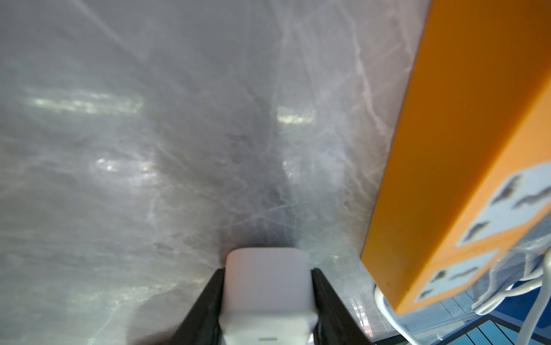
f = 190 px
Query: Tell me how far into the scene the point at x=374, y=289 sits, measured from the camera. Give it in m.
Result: 0.170
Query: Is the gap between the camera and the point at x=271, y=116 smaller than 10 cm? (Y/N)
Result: Y
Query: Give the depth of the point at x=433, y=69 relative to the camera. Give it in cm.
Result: 5.6
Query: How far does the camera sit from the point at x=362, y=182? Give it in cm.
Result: 8.7
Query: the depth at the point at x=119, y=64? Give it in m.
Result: 0.045
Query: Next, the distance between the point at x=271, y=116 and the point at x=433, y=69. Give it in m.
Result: 0.048
